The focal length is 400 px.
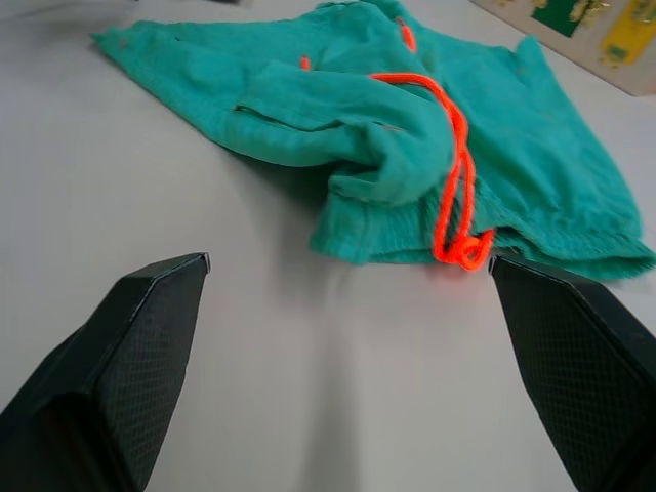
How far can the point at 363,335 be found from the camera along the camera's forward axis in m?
0.165

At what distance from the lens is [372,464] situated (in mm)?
132

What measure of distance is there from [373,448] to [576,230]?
18.8 centimetres

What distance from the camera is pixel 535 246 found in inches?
8.76

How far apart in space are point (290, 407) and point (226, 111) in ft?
0.555

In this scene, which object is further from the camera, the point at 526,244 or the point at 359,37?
the point at 359,37

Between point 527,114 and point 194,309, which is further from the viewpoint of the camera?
point 527,114

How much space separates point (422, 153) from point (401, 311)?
0.068m

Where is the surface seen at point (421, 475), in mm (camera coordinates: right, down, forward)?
(31, 77, 131)

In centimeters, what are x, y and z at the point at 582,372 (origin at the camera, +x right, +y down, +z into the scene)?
(4.3, 2.2, 6.6)

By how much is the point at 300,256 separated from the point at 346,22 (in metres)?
0.253

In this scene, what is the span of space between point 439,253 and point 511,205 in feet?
0.277

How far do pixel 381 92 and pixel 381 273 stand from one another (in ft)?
0.278

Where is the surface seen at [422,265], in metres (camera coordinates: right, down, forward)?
(0.045, 0.011, 0.192)

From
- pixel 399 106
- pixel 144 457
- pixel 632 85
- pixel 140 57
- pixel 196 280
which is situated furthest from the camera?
pixel 632 85

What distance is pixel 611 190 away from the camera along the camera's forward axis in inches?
10.81

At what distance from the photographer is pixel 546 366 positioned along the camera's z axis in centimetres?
7.7

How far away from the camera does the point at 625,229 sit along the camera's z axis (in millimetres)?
242

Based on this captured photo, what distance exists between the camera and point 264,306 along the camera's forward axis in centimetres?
16.6

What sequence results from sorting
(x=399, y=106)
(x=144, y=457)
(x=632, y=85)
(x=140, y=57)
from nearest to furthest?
(x=144, y=457) → (x=399, y=106) → (x=140, y=57) → (x=632, y=85)

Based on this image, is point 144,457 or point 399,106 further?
point 399,106

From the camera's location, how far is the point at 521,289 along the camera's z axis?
8.7 cm

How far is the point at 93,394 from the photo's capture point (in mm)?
54
